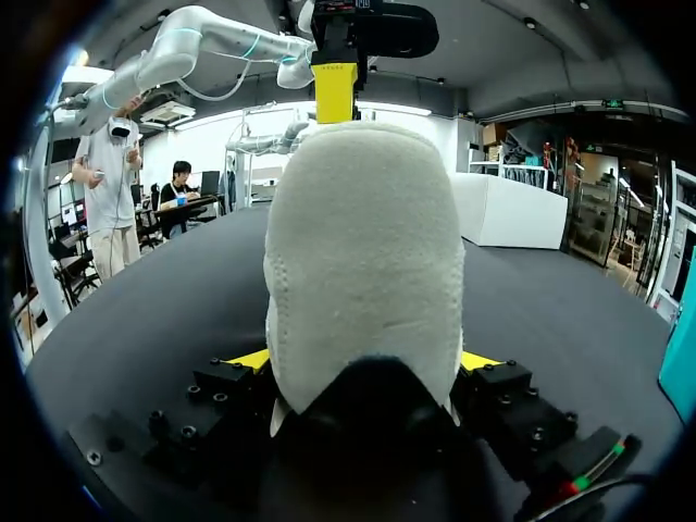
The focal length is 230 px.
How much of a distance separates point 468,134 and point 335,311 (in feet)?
18.092

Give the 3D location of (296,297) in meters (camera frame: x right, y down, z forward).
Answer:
(-0.020, 0.009, 0.065)

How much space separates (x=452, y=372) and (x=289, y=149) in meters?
1.848

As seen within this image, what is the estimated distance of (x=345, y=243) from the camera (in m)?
0.064

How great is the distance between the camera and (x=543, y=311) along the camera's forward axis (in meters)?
0.190

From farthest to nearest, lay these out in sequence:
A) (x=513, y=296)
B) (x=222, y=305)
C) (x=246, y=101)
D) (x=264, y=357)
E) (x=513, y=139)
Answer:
(x=246, y=101) → (x=513, y=139) → (x=513, y=296) → (x=222, y=305) → (x=264, y=357)

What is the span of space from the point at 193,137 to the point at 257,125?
1.664 m

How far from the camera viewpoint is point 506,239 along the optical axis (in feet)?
1.342

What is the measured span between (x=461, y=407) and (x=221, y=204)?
2362 mm

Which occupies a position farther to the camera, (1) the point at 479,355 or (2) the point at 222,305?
(2) the point at 222,305

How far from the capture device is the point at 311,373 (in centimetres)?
6.7

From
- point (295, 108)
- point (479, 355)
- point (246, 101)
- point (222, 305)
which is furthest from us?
point (246, 101)

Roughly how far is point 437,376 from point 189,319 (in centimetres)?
20.0

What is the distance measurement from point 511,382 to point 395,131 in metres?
0.094

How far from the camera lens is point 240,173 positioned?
5.703ft

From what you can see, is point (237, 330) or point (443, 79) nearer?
point (237, 330)

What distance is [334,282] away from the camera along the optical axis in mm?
64

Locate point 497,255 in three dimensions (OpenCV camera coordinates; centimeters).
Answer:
(24.1, -2.3, 36.4)

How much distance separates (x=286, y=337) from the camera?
0.068 meters

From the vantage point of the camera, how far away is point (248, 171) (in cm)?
177.4

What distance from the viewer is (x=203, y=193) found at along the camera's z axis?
5.536 feet

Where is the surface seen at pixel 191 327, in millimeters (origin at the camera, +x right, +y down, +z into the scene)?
(-145, 51, 147)

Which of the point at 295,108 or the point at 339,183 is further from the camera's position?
the point at 295,108
